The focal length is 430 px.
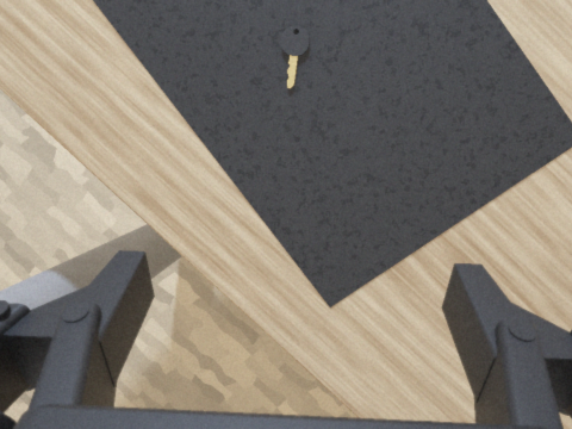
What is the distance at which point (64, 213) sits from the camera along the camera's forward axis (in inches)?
44.19

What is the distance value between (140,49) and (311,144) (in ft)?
0.50

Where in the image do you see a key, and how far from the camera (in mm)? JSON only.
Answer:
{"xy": [294, 49], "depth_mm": 317}

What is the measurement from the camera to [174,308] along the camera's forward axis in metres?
1.13

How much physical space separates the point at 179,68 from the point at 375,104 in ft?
0.50

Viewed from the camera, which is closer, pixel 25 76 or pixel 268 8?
pixel 268 8

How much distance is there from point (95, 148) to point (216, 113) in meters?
0.11

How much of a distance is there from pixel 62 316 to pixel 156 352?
1177 millimetres

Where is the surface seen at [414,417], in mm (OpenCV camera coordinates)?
(108, 171, 363)

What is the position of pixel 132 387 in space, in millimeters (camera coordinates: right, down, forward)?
(-421, 477, 1192)

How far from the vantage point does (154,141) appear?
0.35 metres

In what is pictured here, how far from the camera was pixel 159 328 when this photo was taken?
114.5 cm

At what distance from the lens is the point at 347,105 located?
1.058 ft

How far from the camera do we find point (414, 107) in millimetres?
316

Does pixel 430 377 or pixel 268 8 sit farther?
pixel 430 377

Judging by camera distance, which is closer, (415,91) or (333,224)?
(415,91)

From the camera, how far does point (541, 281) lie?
32.7cm

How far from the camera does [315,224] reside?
34.3cm
